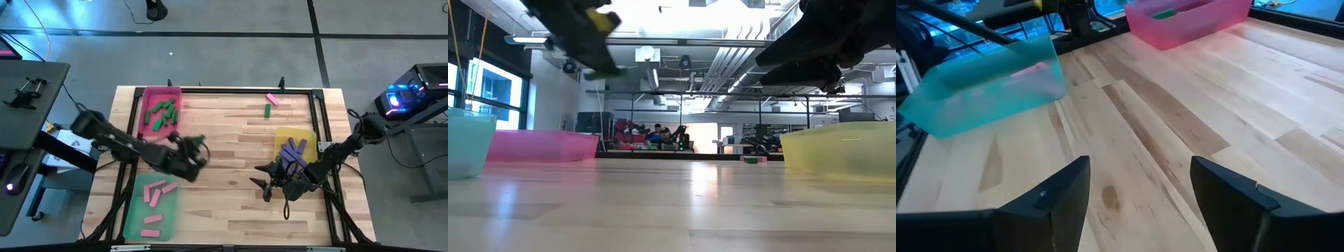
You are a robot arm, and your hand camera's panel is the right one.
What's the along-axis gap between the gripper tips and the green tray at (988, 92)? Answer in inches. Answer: 10.4 in
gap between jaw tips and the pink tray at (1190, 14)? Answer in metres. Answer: 0.441 m
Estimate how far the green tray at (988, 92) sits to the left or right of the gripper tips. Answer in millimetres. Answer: left by 232 mm
